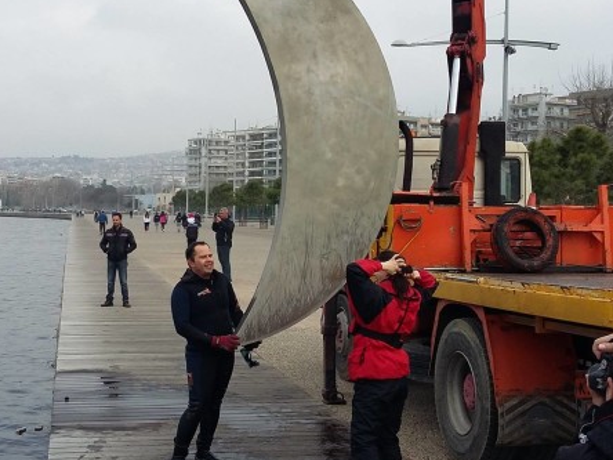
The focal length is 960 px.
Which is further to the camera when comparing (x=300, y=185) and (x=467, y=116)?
(x=467, y=116)

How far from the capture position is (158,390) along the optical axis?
1010 centimetres

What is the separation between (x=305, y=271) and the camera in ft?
18.3

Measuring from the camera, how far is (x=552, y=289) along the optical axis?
592 cm

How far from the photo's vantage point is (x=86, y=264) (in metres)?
29.3

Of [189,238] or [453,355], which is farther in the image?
[189,238]

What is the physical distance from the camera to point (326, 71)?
18.0 feet

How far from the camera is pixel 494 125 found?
998cm

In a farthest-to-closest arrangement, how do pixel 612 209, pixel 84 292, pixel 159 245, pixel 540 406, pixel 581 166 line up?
pixel 159 245, pixel 581 166, pixel 84 292, pixel 612 209, pixel 540 406

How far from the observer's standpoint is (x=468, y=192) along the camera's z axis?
344 inches

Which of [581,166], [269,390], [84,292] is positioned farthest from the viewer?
[581,166]

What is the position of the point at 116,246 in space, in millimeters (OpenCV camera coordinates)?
(-3538, 308, 17733)

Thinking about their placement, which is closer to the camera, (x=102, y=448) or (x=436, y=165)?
(x=102, y=448)

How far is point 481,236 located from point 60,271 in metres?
29.3

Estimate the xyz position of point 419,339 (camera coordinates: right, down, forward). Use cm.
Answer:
(101, 98, 865)

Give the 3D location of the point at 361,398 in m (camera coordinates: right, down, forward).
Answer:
(0.32, 0.98, 5.61)

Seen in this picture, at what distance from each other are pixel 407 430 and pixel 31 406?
202 inches

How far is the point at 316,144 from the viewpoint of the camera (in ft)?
18.0

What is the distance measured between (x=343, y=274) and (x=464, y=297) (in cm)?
160

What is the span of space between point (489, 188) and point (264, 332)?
486 cm

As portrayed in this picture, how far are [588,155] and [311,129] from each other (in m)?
30.3

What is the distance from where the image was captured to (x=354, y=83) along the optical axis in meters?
5.57

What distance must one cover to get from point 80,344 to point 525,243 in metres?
7.31
